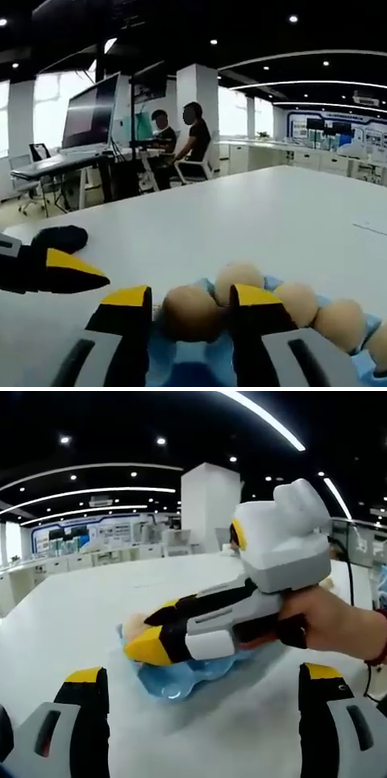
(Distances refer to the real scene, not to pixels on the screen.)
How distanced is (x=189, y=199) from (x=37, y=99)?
14.680 ft

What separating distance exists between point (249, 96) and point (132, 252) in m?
6.262

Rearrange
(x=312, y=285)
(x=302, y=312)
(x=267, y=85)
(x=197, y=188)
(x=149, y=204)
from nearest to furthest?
(x=302, y=312)
(x=312, y=285)
(x=149, y=204)
(x=197, y=188)
(x=267, y=85)

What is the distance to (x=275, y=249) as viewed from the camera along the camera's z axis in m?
0.252

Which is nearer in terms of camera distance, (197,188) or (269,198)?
(269,198)

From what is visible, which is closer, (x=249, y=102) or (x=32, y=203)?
(x=32, y=203)

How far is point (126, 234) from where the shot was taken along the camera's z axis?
30.2 centimetres

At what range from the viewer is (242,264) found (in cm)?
14.6

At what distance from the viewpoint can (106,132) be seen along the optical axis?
0.503 meters

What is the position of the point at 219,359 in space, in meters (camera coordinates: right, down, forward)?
(0.017, 0.103, 0.088)

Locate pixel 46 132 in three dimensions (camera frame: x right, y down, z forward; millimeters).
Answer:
(-3080, -1295, 3103)

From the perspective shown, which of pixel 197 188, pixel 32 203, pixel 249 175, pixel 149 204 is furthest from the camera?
pixel 32 203

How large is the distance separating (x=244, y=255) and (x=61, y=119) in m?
4.478

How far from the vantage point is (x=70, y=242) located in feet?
0.764

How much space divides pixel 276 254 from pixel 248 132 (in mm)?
6028

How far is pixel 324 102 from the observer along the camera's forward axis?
4.850m

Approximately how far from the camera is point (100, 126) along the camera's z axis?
519mm

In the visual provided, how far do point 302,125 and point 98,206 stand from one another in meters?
6.494

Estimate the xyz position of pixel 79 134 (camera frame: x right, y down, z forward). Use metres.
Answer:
(-0.401, -0.211, 0.584)

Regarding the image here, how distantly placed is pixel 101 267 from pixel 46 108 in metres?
4.476

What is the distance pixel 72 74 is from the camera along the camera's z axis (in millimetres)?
3114

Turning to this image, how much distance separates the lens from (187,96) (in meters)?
4.123

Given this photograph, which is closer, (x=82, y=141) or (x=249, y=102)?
(x=82, y=141)
